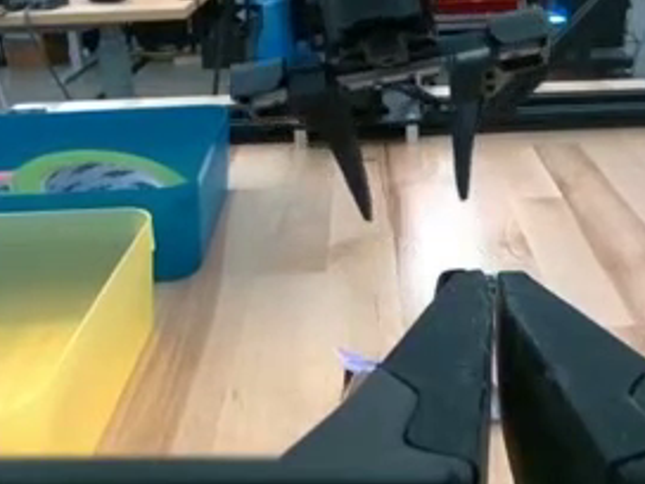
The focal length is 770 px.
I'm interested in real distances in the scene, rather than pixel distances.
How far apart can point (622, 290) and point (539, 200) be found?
0.467 ft

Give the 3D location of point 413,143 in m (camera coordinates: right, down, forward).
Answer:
(0.089, -0.094, 0.724)

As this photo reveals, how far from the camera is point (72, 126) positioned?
0.644m

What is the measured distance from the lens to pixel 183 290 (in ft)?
1.650

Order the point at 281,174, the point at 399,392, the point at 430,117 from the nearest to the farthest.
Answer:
1. the point at 399,392
2. the point at 281,174
3. the point at 430,117

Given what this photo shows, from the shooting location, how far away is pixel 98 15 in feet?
6.382

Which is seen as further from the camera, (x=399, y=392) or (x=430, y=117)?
(x=430, y=117)

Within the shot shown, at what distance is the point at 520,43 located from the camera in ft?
1.331

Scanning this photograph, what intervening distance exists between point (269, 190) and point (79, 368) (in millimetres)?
323

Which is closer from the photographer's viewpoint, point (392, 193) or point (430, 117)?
point (392, 193)

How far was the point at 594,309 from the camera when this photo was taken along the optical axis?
442 mm

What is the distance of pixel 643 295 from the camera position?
0.450 m

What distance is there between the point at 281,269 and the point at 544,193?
22.7 cm

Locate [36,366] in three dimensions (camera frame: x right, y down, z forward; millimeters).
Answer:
(-149, 65, 438)

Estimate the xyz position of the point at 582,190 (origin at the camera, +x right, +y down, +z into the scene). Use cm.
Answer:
(21.0, -4.1, 59.9)

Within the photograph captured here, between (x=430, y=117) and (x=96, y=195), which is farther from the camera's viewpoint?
(x=430, y=117)

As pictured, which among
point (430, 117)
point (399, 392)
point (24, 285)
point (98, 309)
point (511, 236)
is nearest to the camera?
point (399, 392)

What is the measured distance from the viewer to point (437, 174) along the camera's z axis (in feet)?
2.136

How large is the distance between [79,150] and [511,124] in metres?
0.397

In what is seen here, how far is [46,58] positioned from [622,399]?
3.591 metres

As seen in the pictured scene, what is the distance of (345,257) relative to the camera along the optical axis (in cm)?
52.7

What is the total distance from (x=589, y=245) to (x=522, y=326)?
1.506ft

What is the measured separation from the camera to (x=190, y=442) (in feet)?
1.217
